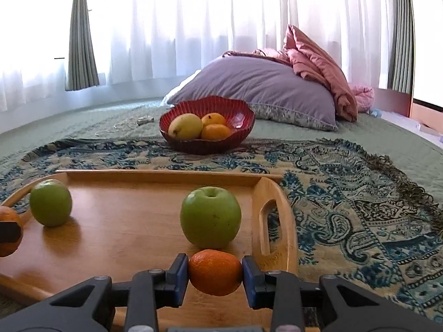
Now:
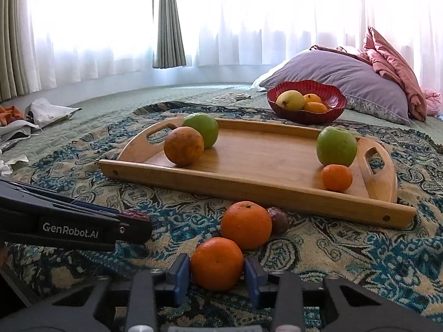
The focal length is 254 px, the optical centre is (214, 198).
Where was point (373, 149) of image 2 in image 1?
[272, 202]
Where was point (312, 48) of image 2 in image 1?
[225, 55]
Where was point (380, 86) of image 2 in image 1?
[301, 90]
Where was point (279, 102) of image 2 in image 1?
[170, 131]
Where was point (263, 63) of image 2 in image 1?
[177, 74]
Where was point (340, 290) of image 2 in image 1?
on the gripper
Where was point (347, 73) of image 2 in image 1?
[262, 79]
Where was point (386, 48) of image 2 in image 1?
[309, 46]
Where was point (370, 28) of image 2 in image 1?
[291, 26]
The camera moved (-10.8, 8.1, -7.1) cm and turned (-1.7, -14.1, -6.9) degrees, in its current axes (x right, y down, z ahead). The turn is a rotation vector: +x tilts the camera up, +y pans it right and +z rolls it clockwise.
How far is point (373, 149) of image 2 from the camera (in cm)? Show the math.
Same point in image 1: (272, 202)
Lens distortion: too large to triangulate
Depth by eye ≈ 32.1 cm
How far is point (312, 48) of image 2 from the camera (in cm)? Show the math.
Same point in image 1: (225, 55)
Lens distortion: too large to triangulate
Depth by eye ≈ 101.6 cm
